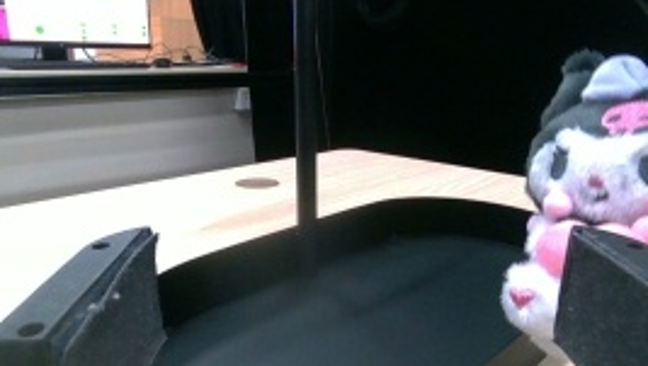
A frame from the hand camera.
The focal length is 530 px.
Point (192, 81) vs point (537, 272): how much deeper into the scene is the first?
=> 1377 millimeters more distance.
